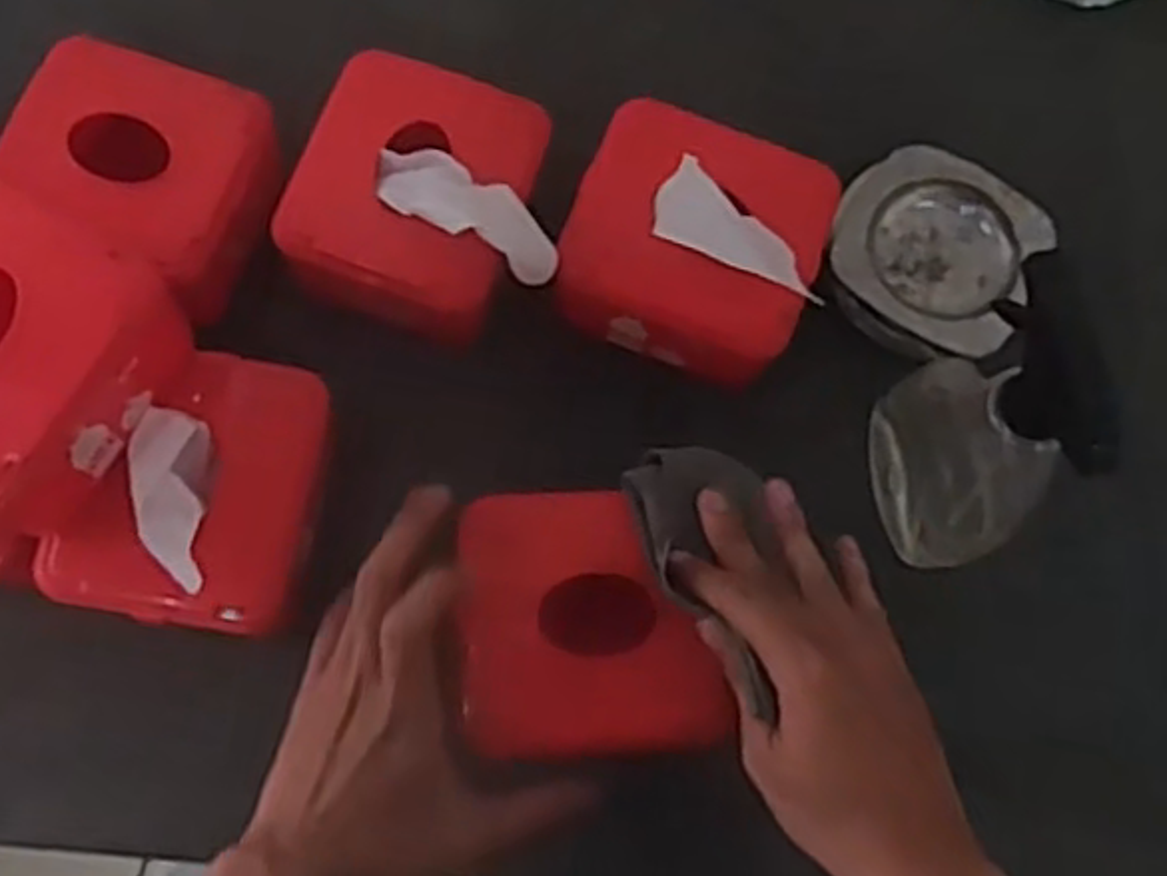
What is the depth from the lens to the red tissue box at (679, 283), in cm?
66.1
